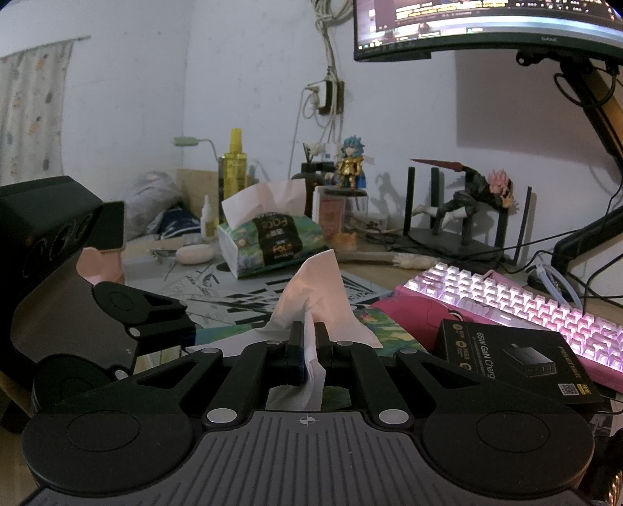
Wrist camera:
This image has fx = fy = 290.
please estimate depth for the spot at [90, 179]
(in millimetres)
approximately 1407 mm
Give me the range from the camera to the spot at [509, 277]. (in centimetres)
approximately 40.5 cm
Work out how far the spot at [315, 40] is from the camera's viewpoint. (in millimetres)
approximately 754 mm
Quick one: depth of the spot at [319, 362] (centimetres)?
approximately 9.0 cm
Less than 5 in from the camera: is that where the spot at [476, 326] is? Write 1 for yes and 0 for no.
0
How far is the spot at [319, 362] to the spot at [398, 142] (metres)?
approximately 0.691 m
